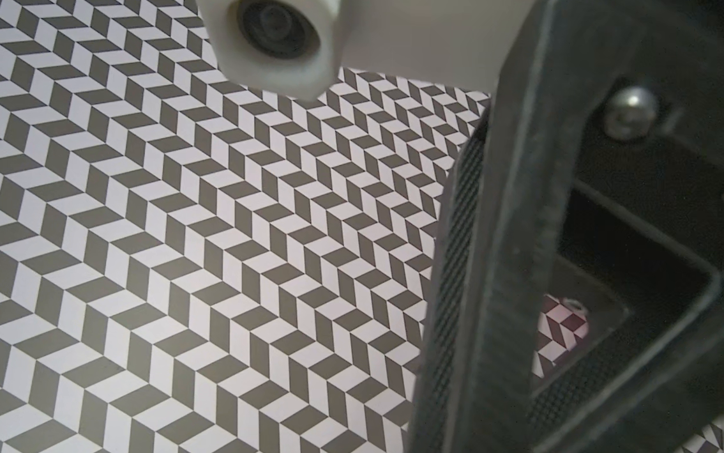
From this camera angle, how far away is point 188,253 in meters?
0.38

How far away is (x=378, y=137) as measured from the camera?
1.734 feet

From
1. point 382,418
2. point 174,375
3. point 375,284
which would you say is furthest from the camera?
point 375,284

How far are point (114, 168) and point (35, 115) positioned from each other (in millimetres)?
84

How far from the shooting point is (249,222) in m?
0.41

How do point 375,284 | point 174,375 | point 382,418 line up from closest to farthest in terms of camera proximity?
1. point 174,375
2. point 382,418
3. point 375,284

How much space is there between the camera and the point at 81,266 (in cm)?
33.9

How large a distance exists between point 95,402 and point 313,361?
175 millimetres

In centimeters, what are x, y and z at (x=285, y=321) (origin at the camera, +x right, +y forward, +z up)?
(-7.1, 38.6, -8.3)

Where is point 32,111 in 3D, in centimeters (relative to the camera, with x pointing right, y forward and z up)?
(-30.4, 37.8, 9.8)

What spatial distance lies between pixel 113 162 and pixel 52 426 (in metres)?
0.21

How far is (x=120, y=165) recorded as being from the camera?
388 mm

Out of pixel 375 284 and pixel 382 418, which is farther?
pixel 375 284

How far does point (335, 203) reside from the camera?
46.4cm

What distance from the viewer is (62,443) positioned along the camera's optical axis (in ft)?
0.94

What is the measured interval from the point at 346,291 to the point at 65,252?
0.25 m

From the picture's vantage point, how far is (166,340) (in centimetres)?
34.1

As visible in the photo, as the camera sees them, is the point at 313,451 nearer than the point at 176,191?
Yes

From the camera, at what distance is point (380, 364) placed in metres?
0.41

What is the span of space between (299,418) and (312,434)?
1.7 cm

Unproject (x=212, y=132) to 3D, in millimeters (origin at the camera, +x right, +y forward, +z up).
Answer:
(-157, 442, 90)

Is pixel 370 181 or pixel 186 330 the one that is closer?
pixel 186 330

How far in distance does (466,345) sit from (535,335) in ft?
0.03
